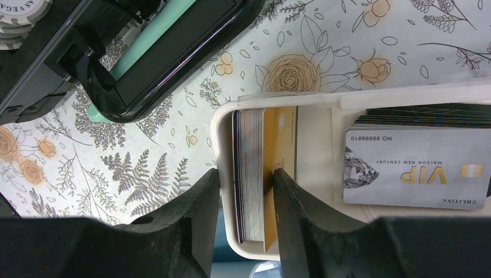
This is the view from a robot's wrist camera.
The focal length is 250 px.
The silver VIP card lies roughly 110 mm from the fingertips.
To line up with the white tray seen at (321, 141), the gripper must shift right.
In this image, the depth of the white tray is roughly 184 mm.
